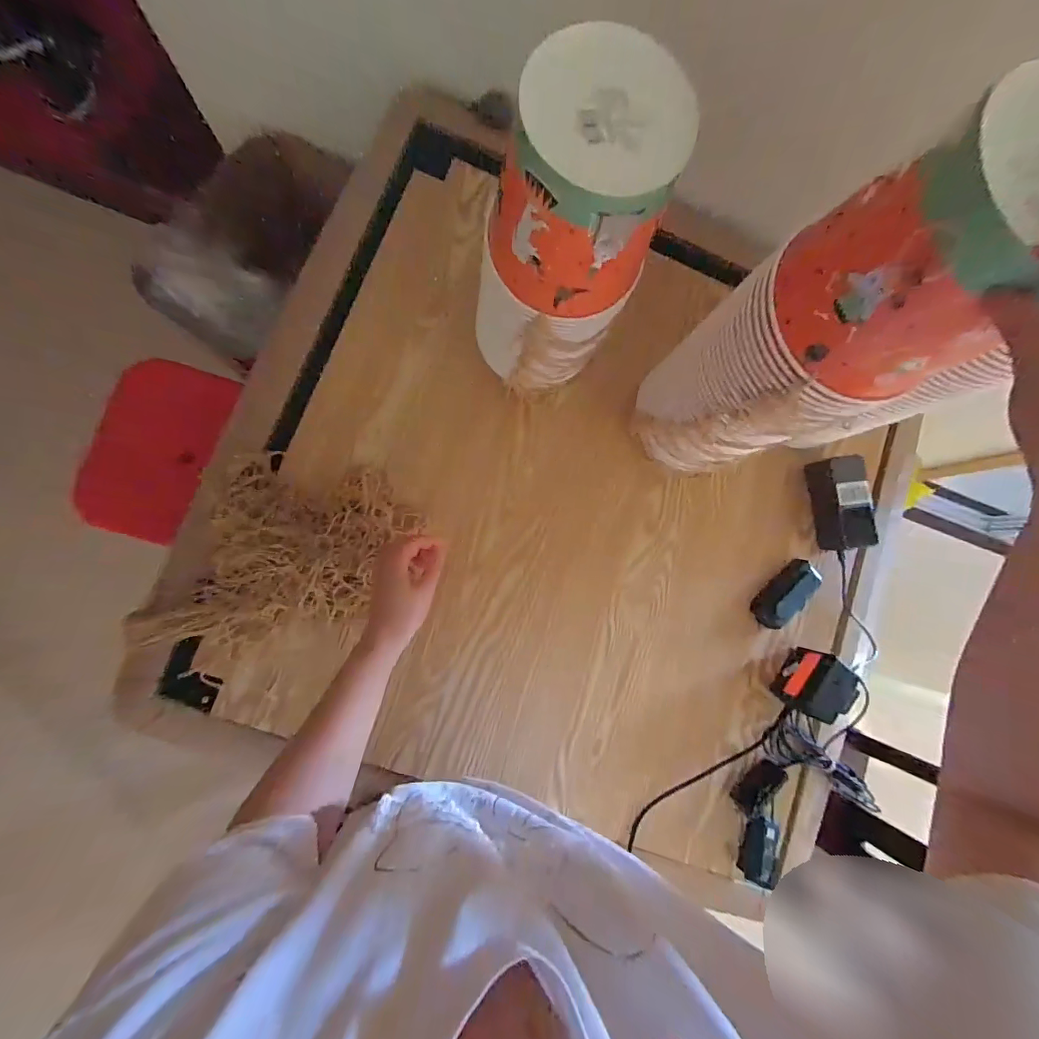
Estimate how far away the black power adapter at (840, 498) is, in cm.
61.8
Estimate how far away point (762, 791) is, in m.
0.571
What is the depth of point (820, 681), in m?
0.555
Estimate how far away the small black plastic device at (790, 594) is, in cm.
62.1
